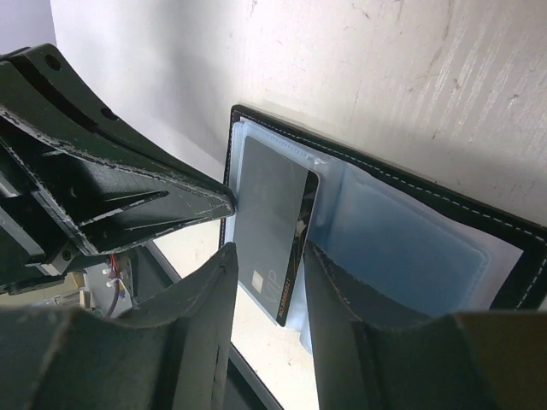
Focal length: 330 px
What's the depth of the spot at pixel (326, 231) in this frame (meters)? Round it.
0.15 meters
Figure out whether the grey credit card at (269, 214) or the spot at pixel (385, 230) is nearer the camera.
The spot at pixel (385, 230)
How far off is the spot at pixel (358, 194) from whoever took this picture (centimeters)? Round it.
13 centimeters
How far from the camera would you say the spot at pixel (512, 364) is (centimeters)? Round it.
3 centimeters
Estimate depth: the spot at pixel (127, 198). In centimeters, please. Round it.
18 centimeters
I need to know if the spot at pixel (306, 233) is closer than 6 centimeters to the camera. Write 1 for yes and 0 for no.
0
